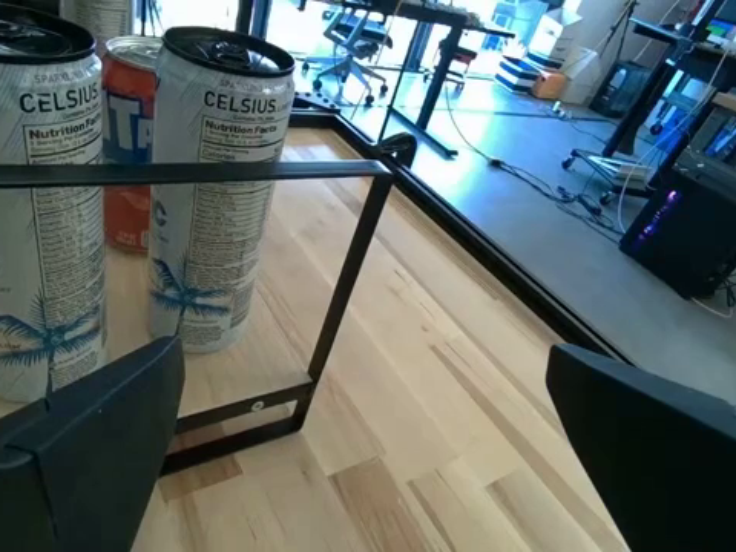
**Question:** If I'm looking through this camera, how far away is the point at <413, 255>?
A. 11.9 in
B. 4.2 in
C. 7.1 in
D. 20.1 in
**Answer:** D

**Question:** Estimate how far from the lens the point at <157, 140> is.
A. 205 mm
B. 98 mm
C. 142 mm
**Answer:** A

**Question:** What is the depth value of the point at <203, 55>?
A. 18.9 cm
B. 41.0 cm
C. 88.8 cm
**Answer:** A

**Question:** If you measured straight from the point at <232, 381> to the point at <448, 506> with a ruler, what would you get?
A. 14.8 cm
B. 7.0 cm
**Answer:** A

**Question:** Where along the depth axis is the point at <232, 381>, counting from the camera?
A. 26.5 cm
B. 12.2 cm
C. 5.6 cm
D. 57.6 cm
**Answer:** A

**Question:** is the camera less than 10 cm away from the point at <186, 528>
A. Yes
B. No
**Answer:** B

